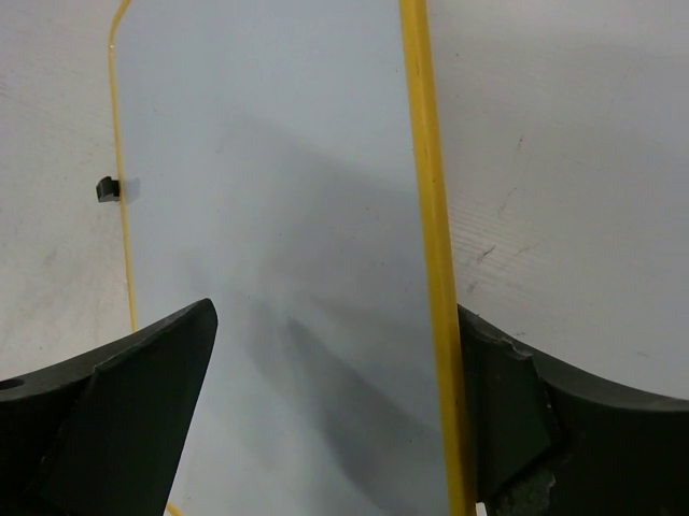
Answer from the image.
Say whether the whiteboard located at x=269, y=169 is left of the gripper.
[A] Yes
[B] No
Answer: A
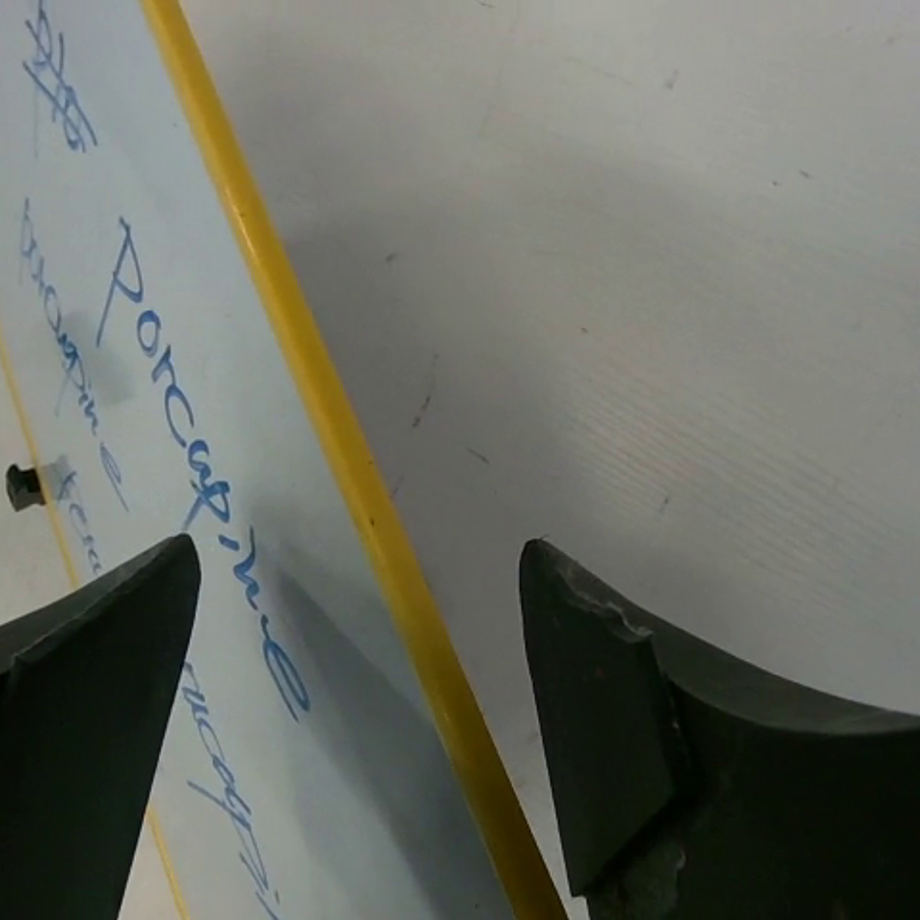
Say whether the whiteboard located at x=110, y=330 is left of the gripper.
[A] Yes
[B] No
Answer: A
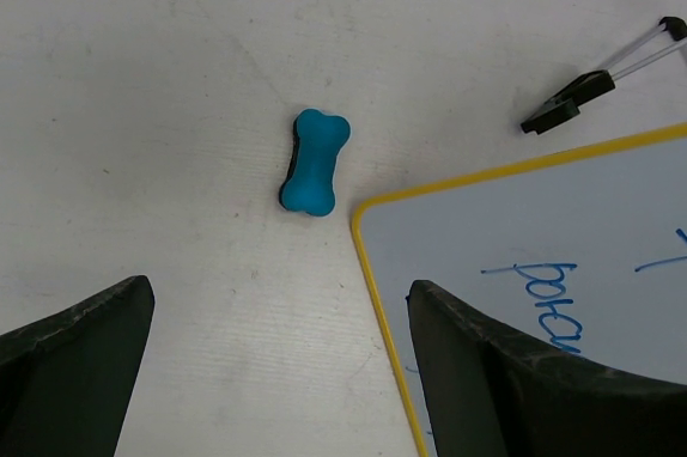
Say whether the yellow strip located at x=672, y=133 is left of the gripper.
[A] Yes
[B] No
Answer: B
